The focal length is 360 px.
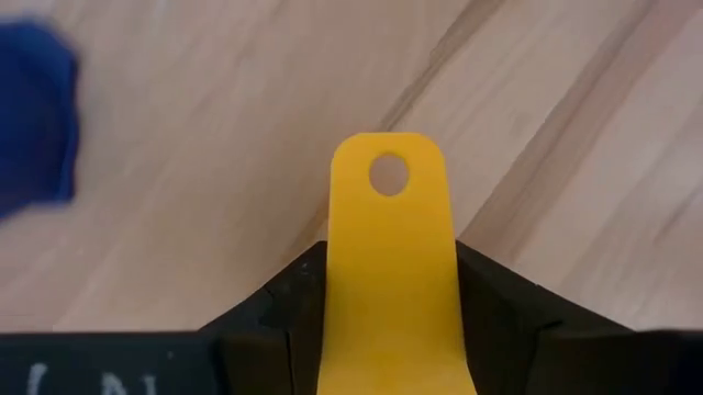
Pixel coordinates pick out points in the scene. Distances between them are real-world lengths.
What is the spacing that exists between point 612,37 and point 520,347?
0.406 feet

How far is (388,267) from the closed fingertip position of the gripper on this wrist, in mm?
26

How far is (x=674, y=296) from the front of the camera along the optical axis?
15.0 cm

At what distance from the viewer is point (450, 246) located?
86 mm

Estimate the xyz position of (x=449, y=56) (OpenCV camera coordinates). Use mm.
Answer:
(32, -48, 118)

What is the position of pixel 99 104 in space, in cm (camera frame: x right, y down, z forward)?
(-7.4, -2.8, 10.2)

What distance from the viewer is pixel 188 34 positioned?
10.3 centimetres

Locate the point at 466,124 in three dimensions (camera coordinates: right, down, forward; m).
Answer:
(0.038, -0.026, 0.122)

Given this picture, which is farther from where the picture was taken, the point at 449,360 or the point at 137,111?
the point at 137,111

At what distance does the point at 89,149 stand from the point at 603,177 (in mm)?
176

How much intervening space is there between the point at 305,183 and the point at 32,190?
7.6cm

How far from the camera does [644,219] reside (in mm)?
141

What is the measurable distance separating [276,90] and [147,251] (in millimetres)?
64

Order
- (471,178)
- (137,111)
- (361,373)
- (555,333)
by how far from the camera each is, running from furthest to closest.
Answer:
(471,178), (137,111), (361,373), (555,333)

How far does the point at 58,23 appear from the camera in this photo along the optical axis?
0.097 m

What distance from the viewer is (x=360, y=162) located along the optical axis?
0.089 meters

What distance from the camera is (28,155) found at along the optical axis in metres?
0.093

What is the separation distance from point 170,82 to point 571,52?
0.440 ft

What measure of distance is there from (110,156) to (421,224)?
92 mm

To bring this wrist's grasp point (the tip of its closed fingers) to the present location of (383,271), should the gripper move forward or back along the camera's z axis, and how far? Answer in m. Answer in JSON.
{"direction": "back", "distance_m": 0.026}

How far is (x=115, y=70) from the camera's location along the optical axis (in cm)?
10.1

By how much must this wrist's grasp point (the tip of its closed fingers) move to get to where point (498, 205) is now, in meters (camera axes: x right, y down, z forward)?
(0.042, -0.017, 0.019)

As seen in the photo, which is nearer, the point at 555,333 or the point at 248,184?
the point at 555,333

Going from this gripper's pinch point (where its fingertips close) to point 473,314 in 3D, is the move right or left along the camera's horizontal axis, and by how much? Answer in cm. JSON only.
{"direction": "right", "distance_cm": 1.8}

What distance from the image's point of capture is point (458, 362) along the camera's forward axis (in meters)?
0.082

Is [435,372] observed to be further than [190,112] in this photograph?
No

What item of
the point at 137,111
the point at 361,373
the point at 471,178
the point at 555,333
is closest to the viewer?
the point at 555,333
